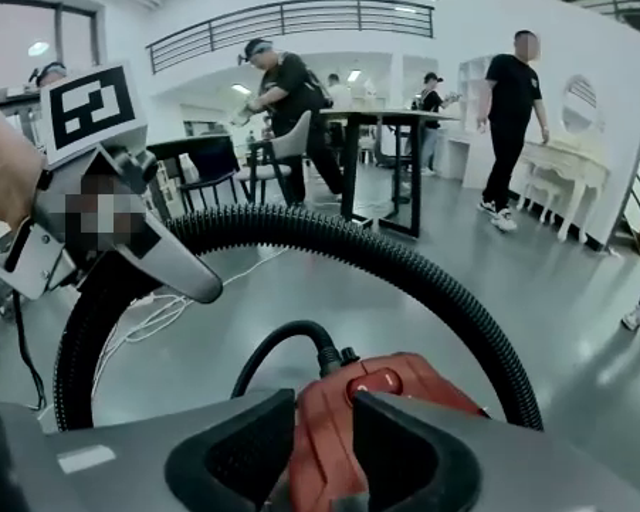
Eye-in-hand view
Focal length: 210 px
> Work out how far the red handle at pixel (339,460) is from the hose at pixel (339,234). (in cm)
18.9 centimeters or so.
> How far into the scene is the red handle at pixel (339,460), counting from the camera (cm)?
Estimated at 13.0 centimeters.
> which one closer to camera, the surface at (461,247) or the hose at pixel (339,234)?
The hose at pixel (339,234) is closer to the camera.
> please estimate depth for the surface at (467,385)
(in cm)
51.8 centimeters or so.
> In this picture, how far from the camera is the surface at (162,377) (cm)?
Roughly 60.6 centimeters from the viewpoint.
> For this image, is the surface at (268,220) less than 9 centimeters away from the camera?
No.
